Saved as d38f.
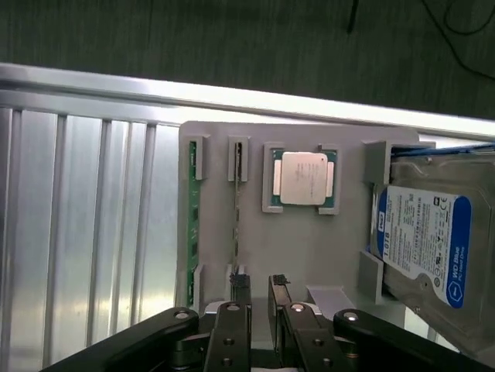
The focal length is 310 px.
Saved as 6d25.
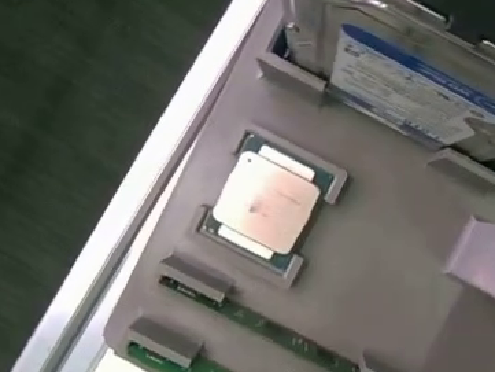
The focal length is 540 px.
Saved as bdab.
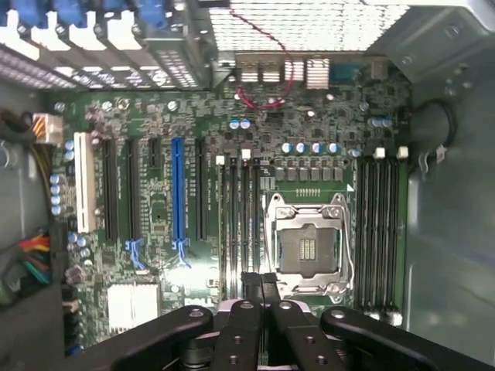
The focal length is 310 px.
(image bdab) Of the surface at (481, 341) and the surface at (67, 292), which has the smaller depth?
The surface at (481, 341).
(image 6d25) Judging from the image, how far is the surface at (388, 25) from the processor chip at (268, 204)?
Approximately 132 mm.
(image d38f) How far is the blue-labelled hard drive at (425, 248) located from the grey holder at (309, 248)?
Approximately 101 mm.
